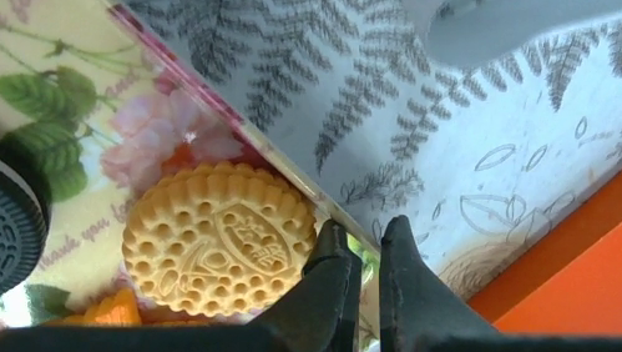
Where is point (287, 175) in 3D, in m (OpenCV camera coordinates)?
(-0.006, 0.000, 0.138)

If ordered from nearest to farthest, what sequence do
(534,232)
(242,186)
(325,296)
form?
(325,296) < (242,186) < (534,232)

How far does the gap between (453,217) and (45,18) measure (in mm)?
118

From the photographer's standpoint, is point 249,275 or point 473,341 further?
point 249,275

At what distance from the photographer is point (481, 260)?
179 mm

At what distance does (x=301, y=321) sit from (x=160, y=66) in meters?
0.067

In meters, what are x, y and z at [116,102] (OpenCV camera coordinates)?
(-0.042, -0.016, 0.124)

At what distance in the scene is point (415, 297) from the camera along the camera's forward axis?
0.282 feet

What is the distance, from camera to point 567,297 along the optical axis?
0.655ft

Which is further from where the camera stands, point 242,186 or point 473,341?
point 242,186

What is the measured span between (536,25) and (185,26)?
0.074 metres

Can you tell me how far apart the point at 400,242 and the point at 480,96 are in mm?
47

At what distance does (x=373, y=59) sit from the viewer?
0.126m

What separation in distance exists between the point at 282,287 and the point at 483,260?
7.3 cm

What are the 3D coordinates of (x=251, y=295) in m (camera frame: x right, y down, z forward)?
(-0.016, 0.032, 0.150)

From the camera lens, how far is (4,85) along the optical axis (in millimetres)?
118

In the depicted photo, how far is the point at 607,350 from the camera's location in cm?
3.1

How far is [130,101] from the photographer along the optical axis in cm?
12.4

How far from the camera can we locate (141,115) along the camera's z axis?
12.6cm

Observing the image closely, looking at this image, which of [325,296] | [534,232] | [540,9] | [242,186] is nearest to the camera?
[325,296]

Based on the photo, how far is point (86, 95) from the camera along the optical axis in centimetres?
12.2

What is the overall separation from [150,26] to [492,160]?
96mm

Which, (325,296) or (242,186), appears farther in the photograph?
(242,186)
